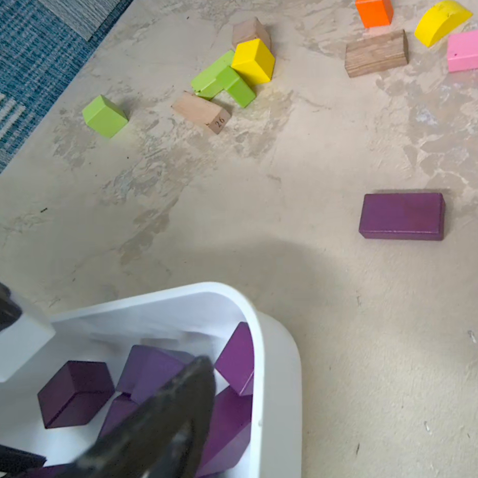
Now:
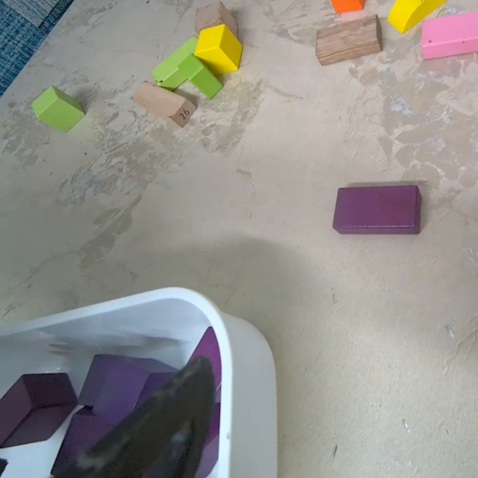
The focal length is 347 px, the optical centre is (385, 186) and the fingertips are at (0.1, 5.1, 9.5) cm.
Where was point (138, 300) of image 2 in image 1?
[174, 293]
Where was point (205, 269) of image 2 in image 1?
[236, 268]
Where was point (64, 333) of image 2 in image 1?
[104, 323]
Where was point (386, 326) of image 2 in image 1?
[409, 330]
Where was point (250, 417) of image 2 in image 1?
[277, 410]
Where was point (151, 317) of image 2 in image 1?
[186, 311]
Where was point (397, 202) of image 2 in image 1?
[421, 209]
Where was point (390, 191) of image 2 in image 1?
[415, 198]
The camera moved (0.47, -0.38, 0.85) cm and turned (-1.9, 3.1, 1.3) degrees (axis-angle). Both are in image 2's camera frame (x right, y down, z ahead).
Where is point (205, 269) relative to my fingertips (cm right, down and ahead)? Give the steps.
Match in image 1: (236, 268)
Lens distortion: small
Without the rotation = (236, 268) rotated by (1.9, -3.1, -1.3) degrees = (216, 261)
Disparity in x = 216 - 205 = 11 px
Pixels from centre = 216 - 385 = -169 px
Depth = (focal length * move right - pixels from centre * move ahead) / disparity = (347 * 0.47 - (-169) * 0.85) / 11 = (163.09 - (-143.65)) / 11 = 306.74 / 11 = 27.9 cm
Right of the camera ≈ -14.5 cm
Down from the camera ≈ 6.2 cm
From the fingertips = (right, down, depth) - fingertips = (-14.5, 6.2, 27.9) - (0.1, 5.1, 9.5) = (-14.6, 1.1, 18.4) cm
Is that point where the fingertips would close? no
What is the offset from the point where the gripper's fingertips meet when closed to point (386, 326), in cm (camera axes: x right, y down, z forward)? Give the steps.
Match in image 1: (409, 330)
Lens distortion: small, but non-square pixels can throw off triangulation
Depth by eye ≈ 22.0 cm
Right of the camera ≈ 0.1 cm
Down from the camera ≈ 8.3 cm
From the fingertips = (right, down, depth) - fingertips = (0.1, 8.3, 22.0) - (0.1, 5.1, 9.5) = (0.0, 3.2, 12.5) cm
Is that point where the fingertips would close? no
